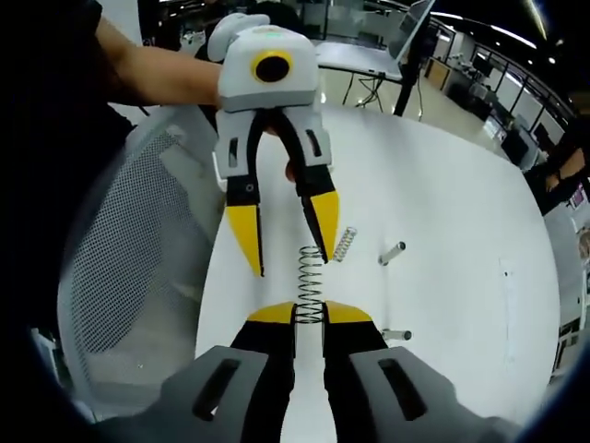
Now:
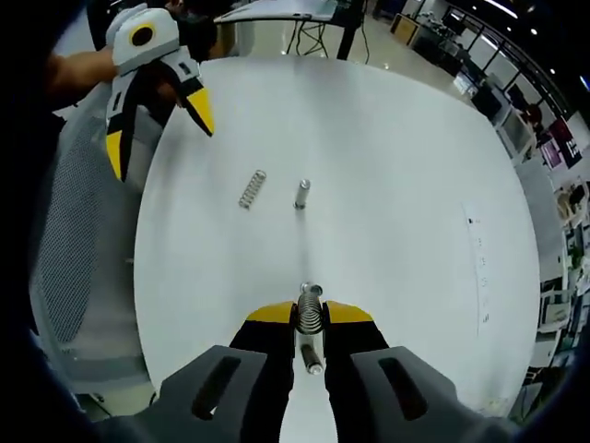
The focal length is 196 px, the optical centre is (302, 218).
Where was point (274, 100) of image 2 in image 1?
[351, 155]
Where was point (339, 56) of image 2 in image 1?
[396, 112]
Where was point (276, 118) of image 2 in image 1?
[356, 175]
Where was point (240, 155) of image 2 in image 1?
hidden
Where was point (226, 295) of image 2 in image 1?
[313, 339]
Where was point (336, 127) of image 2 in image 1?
[407, 189]
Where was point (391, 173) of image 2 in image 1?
[449, 233]
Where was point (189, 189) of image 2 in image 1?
[278, 234]
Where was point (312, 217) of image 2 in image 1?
[393, 272]
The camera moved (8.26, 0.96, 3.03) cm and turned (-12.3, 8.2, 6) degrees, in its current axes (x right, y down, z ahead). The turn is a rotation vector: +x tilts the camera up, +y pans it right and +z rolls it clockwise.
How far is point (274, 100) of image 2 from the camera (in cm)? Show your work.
In image 1: (351, 155)
Lens distortion: too large to triangulate
Depth ~ 31.4 cm
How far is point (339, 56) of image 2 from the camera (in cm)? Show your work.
In image 1: (396, 112)
Lens distortion: too large to triangulate
Depth ~ 46.7 cm
